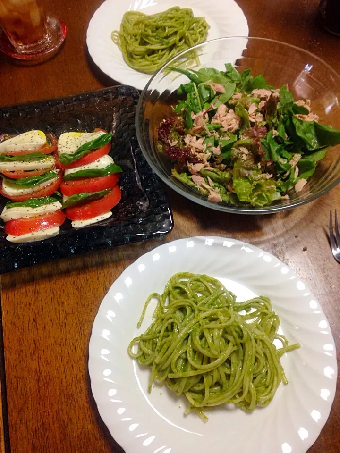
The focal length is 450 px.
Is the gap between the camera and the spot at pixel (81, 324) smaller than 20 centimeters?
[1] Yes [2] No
[2]
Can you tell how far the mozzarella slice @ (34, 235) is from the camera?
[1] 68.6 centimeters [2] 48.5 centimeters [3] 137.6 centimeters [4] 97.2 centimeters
[2]
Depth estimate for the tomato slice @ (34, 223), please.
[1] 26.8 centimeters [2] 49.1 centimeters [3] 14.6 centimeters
[2]
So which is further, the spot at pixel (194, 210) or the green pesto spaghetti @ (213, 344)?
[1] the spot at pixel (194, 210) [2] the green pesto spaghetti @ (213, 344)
[1]
